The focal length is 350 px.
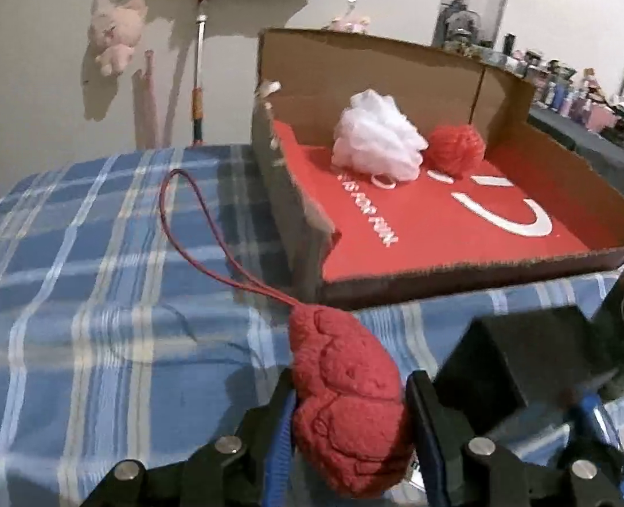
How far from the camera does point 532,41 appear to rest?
1.117 metres

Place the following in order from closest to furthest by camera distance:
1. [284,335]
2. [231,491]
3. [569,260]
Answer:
[231,491], [284,335], [569,260]

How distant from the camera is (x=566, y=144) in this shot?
713 mm

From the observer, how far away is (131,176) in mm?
323

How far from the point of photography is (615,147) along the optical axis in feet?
3.124

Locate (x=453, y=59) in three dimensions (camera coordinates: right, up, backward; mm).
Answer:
(165, 246, -363)

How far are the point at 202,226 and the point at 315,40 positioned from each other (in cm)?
22.8

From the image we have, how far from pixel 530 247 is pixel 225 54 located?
1096 mm

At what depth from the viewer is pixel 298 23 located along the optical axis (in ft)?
3.272

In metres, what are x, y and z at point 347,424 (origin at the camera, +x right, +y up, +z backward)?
(0.009, -0.047, -0.088)

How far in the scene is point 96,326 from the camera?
0.167 meters

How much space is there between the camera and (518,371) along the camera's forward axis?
10.0 centimetres

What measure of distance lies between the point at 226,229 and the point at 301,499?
19.3 centimetres

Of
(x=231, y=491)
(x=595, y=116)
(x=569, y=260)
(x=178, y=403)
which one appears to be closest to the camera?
(x=231, y=491)

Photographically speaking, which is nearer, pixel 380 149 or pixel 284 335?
pixel 284 335

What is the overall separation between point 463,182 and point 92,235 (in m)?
0.384

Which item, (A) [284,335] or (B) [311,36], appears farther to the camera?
(B) [311,36]

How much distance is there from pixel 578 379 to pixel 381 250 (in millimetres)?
167

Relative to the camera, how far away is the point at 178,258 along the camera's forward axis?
22.8 centimetres

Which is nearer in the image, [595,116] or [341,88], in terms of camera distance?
[341,88]

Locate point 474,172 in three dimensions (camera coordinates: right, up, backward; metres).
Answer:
(0.205, 0.109, -0.411)

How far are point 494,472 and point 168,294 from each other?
0.630 feet

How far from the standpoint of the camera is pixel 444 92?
390 mm
